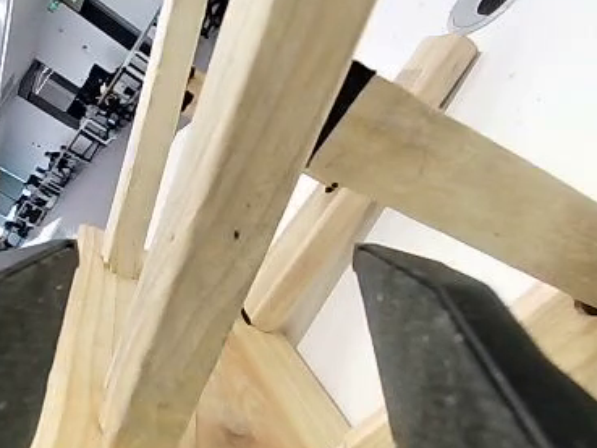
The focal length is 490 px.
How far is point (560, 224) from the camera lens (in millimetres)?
139

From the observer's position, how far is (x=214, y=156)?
0.088m

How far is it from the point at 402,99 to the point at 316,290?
19.9cm

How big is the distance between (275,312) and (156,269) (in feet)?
0.641

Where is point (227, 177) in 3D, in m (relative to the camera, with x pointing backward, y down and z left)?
(-0.090, -0.009, 0.013)

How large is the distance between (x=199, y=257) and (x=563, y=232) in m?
0.099

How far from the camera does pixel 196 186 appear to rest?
90 millimetres

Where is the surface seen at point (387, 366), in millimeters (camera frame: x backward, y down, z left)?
(-90, 25, -15)

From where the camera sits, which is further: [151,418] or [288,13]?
[151,418]

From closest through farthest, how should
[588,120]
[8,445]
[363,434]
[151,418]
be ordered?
[8,445] → [151,418] → [363,434] → [588,120]

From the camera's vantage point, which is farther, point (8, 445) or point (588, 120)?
point (588, 120)

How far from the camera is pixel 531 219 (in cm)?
13.7

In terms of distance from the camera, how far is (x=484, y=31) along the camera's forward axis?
0.321 meters

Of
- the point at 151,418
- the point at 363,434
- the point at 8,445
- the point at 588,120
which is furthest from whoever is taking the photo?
the point at 588,120

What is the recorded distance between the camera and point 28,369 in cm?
7.5

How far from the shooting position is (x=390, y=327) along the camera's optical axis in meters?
0.088

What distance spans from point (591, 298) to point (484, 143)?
64 mm

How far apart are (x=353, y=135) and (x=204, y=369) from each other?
6.1 cm

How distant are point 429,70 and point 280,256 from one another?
0.475 feet

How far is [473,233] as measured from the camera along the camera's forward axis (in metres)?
0.135

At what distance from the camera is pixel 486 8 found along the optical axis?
0.332 meters

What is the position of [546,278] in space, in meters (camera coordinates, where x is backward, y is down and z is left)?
(-0.144, 0.015, -0.065)

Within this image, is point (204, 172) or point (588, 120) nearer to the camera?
point (204, 172)
